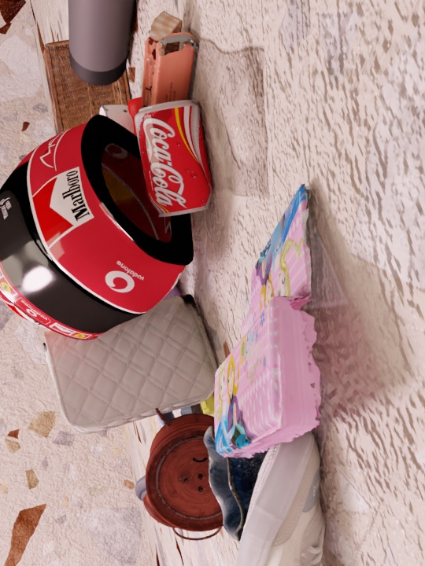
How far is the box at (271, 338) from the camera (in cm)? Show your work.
Opposite edges: (298, 189), (297, 437)
Physical span ≈ 18.5 cm
Apparent span = √((298 − 297)² + (437 − 189)²) = 248 px
Focal length ≈ 720 px
Depth = focal length × physical span / apparent span = 720 × 18.5 / 248 = 53.7 cm
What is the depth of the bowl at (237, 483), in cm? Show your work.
Opposite edges: (261, 453), (235, 539)
Physical span ≈ 8.8 cm
Apparent span = √((261 − 235)² + (539 − 453)²) = 90 px
Depth = focal length × physical span / apparent span = 720 × 8.8 / 90 = 70.4 cm
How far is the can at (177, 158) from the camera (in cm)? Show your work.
Opposite edges: (164, 102), (183, 214)
Physical span ≈ 11.1 cm
Apparent span = √((183 − 164)² + (214 − 102)²) = 114 px
Depth = focal length × physical span / apparent span = 720 × 11.1 / 114 = 70.1 cm
